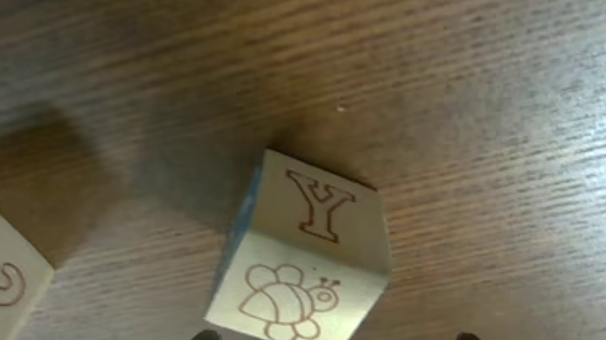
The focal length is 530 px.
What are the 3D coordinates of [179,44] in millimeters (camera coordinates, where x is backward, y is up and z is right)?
(-115, 27, -27)

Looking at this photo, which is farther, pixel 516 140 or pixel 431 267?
pixel 431 267

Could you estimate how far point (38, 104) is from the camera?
0.124 metres

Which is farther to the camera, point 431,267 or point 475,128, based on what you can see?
point 431,267

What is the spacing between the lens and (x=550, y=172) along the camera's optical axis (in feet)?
0.414

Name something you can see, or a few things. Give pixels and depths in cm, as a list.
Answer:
- block (300, 258): 10.4 cm

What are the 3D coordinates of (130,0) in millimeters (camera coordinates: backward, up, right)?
(-111, 35, -36)

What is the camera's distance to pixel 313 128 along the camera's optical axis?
0.407 feet

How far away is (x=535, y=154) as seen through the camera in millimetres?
124

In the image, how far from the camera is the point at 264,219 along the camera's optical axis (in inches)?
4.19

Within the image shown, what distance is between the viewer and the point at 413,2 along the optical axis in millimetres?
107

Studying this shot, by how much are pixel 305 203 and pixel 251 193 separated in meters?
0.014

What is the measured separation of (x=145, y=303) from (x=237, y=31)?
8.7cm

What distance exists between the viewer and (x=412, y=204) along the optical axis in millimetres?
133

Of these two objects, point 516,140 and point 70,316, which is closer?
point 516,140

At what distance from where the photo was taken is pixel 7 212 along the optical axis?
14.1cm

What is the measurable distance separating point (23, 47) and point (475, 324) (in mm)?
139

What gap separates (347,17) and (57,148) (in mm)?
76
